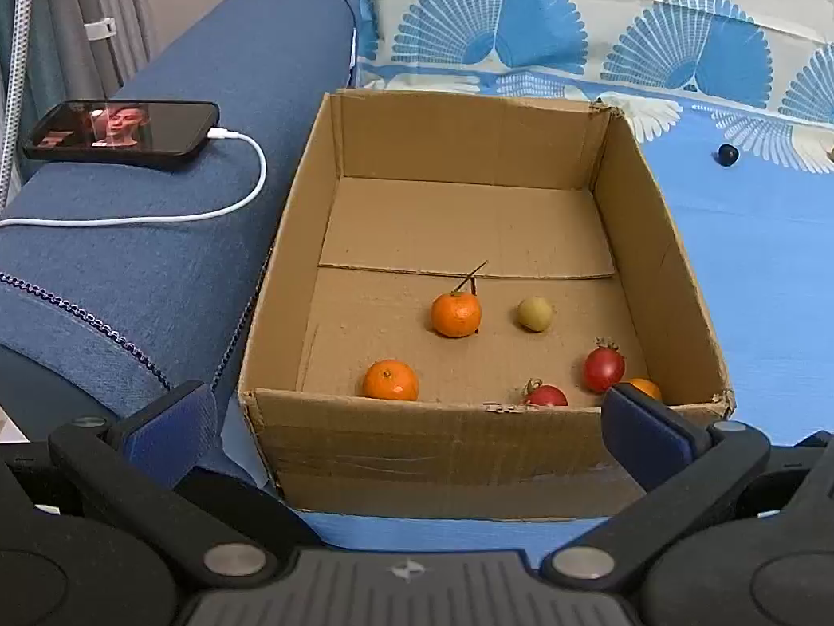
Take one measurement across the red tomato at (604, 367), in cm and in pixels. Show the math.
Physical span ≈ 3.6 cm
Edge pixels: (585, 387), (620, 352)
Span in the image = √((620 − 585)² + (387 − 352)²) = 49 px
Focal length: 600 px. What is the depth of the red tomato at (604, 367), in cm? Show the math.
Distance from the camera = focal length × physical span / span in the image = 600 × 3.6 / 49 = 44.1 cm
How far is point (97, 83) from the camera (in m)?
0.86
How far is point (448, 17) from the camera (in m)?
0.78
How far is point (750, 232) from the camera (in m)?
0.60
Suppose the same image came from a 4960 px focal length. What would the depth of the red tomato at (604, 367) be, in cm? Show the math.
Distance from the camera = focal length × physical span / span in the image = 4960 × 3.6 / 49 = 364.4 cm
